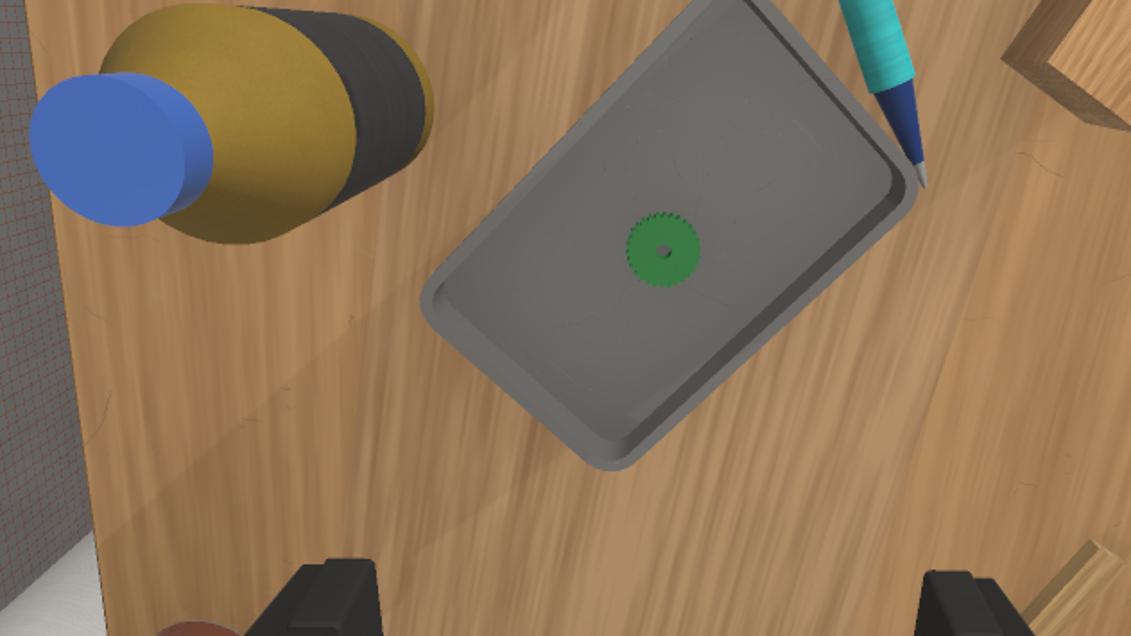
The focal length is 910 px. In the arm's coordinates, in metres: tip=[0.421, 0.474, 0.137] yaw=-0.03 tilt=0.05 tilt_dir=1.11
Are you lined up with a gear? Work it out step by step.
Gear: pixel (664, 264)
Spot straight below the gripper: (648, 271)
Gap right in the picture ≈ 0.006 m
Gap up in the picture ≈ 0.003 m
Picture right, in the arm's axes = (cos(yaw), sin(yaw)) = (cos(-0.03), sin(-0.03)) = (1.000, -0.030)
Picture up, in the arm's axes = (-sin(yaw), cos(yaw)) = (0.030, 1.000)
Move = gap right * picture right + gap up * picture up = 0.006 * (1.000, -0.030) + 0.003 * (0.030, 1.000) = (0.006, 0.003) m
New position = tip + move = (0.421, 0.474) + (0.006, 0.003) = (0.427, 0.477) m
Distance to move = sqrt(0.006^2 + 0.003^2) = 0.007 m
Lined up (within 0.02 m)? 0.007 < 0.02, so yes
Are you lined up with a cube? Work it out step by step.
Cube: pixel (1115, 38)
Spot straight below the gripper: (648, 271)
Gap right in the picture ≈ 0.151 m
Gap up in the picture ≈ 0.091 m
Picture right, in the arm's axes = (cos(yaw), sin(yaw)) = (cos(-0.03), sin(-0.03)) = (1.000, -0.030)
Picture up, in the arm's axes = (-sin(yaw), cos(yaw)) = (0.030, 1.000)
Move = gap right * picture right + gap up * picture up = 0.151 * (1.000, -0.030) + 0.091 * (0.030, 1.000) = (0.154, 0.086) m
New position = tip + move = (0.421, 0.474) + (0.154, 0.086) = (0.575, 0.560) m
Distance to move = sqrt(0.154^2 + 0.086^2) = 0.176 m
Lined up (within 0.02 m)? 0.176 >= 0.02, so no
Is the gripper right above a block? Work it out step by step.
Block: pixel (1072, 592)
Spot straight below the gripper: (648, 271)
Gap right in the picture ≈ 0.197 m
Gap up in the picture ≈ -0.145 m
Picture right, in the arm's axes = (cos(yaw), sin(yaw)) = (cos(-0.03), sin(-0.03)) = (1.000, -0.030)
Picture up, in the arm's axes = (-sin(yaw), cos(yaw)) = (0.030, 1.000)
Move = gap right * picture right + gap up * picture up = 0.197 * (1.000, -0.030) + (-0.145) * (0.030, 1.000) = (0.193, -0.151) m
New position = tip + move = (0.421, 0.474) + (0.193, -0.151) = (0.614, 0.323) m
Distance to move = sqrt(0.193^2 + (-0.151)^2) = 0.245 m
Lined up (within 0.02 m)? 0.245 >= 0.02, so no
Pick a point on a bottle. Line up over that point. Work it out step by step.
Bottle: pixel (233, 120)
Spot straight below the gripper: (648, 271)
Gap right in the picture ≈ -0.095 m
Gap up in the picture ≈ 0.064 m
Picture right, in the arm's axes = (cos(yaw), sin(yaw)) = (cos(-0.03), sin(-0.03)) = (1.000, -0.030)
Picture up, in the arm's axes = (-sin(yaw), cos(yaw)) = (0.030, 1.000)
Move = gap right * picture right + gap up * picture up = -0.095 * (1.000, -0.030) + 0.064 * (0.030, 1.000) = (-0.093, 0.067) m
New position = tip + move = (0.421, 0.474) + (-0.093, 0.067) = (0.328, 0.541) m
Distance to move = sqrt((-0.093)^2 + 0.067^2) = 0.115 m
Lined up to begin with (within 0.02 m)? 0.115 >= 0.02, so no
